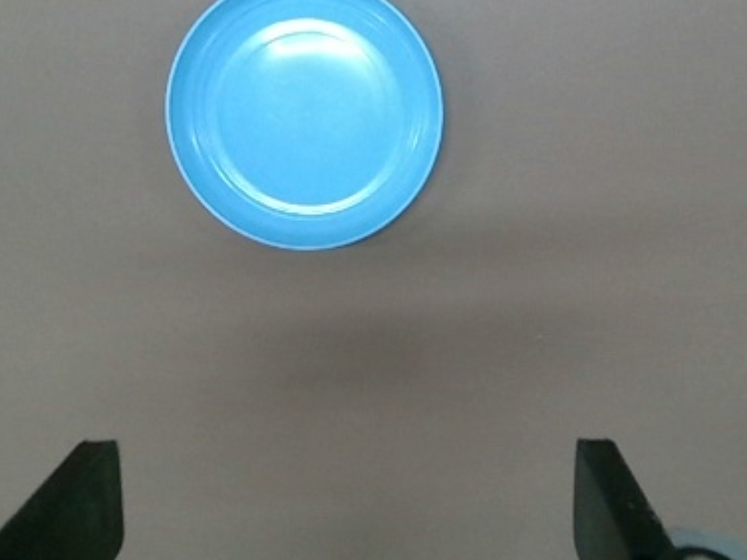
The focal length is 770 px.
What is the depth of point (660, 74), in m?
0.56
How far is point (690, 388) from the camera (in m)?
0.59
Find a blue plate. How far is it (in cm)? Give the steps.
Position in the image: (302, 106)
Endpoints: (165, 111), (442, 111)
Apparent size = 442 - 165 = 277 px
True size ≈ 19.7 cm
Distance = focal length × true size / apparent size = 770 × 19.7 / 277 = 54.8 cm
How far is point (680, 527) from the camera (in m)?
0.61
